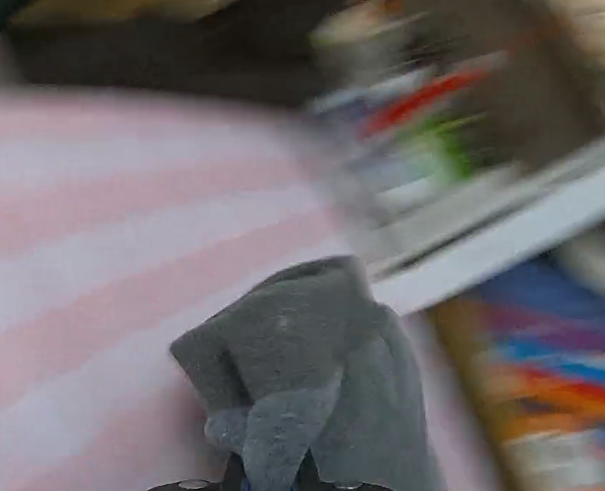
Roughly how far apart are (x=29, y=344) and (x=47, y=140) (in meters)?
0.110

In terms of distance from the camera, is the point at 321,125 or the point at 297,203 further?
the point at 321,125

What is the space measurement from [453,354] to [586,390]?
167mm

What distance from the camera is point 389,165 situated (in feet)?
1.826

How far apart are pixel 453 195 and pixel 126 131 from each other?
1.206ft

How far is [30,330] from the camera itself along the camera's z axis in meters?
0.180

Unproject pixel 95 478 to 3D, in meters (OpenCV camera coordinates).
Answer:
(-0.075, 0.082, 0.169)

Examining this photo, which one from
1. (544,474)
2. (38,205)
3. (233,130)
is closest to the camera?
(38,205)

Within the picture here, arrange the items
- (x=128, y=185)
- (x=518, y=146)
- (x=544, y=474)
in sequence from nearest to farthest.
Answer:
(x=128, y=185) → (x=544, y=474) → (x=518, y=146)

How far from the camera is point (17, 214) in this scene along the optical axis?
20.2 centimetres

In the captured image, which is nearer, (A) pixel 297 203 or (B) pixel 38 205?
(B) pixel 38 205

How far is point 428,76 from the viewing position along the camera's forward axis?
63.6cm

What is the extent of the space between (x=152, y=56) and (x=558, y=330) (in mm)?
487

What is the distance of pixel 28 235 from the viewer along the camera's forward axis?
20.2cm

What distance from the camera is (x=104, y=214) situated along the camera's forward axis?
0.811 ft

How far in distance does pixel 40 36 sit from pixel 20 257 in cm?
14.5

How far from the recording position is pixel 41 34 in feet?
0.856

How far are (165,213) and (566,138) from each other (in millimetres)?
593

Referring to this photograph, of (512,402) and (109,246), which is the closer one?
(109,246)

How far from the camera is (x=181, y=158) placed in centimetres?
32.8

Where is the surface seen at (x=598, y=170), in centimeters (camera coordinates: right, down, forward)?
(26.3, -7.6, 42.4)

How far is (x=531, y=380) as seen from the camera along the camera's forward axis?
556 millimetres

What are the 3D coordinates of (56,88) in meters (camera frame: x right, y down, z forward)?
(-0.132, -0.091, 0.263)
